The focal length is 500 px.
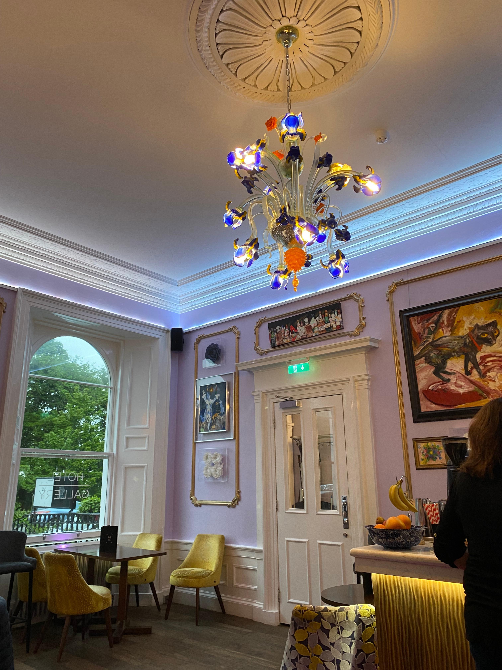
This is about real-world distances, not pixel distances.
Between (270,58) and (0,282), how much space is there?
3.58 meters

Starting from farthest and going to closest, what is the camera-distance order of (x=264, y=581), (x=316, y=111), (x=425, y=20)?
(x=264, y=581)
(x=316, y=111)
(x=425, y=20)

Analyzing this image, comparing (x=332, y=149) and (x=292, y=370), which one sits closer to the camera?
(x=332, y=149)

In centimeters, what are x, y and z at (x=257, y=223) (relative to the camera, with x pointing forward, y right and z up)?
(543, 7, 121)

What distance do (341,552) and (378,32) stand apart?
13.8ft

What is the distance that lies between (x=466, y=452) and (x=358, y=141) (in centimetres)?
265

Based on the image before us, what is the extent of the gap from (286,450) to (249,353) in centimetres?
127

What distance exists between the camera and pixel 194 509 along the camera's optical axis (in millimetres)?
6160

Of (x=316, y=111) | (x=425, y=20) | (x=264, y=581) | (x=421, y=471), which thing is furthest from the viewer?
(x=264, y=581)

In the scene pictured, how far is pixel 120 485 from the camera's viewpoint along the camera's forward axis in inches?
254

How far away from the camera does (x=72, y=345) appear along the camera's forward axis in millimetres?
6355

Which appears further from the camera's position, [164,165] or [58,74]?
[164,165]

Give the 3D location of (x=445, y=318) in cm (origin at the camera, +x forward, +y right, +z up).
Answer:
(443, 173, 14)

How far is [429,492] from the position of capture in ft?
13.9

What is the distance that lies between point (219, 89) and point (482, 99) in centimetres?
181

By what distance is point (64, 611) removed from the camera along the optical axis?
408 cm

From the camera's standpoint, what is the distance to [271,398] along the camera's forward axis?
561 cm

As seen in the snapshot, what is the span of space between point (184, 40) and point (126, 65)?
0.43 metres

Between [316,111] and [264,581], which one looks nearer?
[316,111]

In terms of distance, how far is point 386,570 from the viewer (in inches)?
78.2

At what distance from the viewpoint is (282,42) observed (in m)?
2.90

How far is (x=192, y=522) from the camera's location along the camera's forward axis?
6.14 meters

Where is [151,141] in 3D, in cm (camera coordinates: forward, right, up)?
(382, -76, 148)
